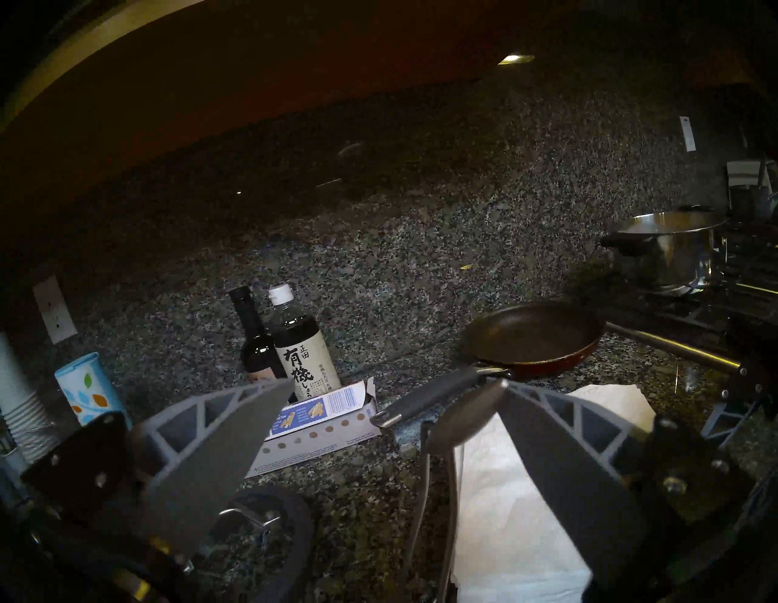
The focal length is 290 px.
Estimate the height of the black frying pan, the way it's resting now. About 6.5 centimetres
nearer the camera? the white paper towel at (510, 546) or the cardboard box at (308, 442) The white paper towel
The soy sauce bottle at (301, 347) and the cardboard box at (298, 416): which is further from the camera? The soy sauce bottle
